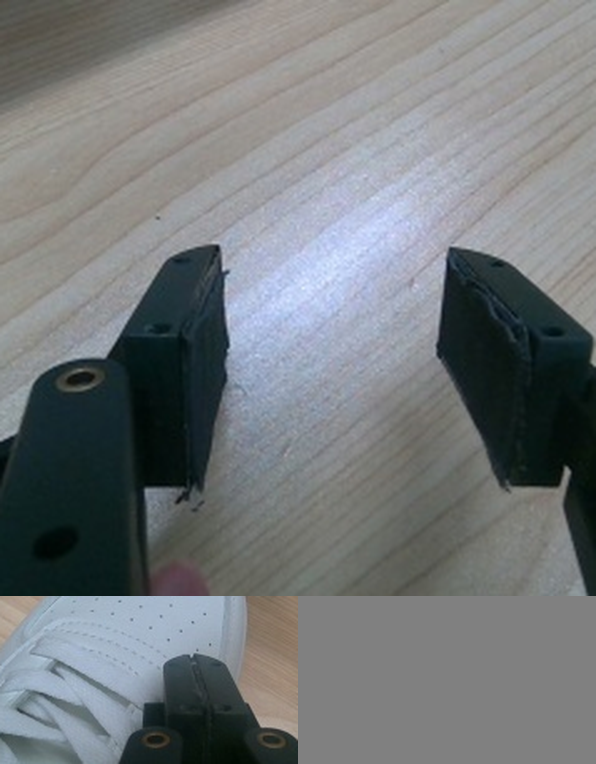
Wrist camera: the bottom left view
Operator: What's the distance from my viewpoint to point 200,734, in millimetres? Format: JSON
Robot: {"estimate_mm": 82}
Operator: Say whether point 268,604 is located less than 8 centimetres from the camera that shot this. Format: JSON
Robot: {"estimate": false}
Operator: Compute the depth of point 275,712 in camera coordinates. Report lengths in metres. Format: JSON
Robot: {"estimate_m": 0.180}
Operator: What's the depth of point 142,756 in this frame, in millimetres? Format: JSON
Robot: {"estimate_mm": 69}
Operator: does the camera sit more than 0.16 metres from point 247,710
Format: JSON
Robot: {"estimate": false}
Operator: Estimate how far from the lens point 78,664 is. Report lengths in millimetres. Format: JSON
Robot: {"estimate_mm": 130}
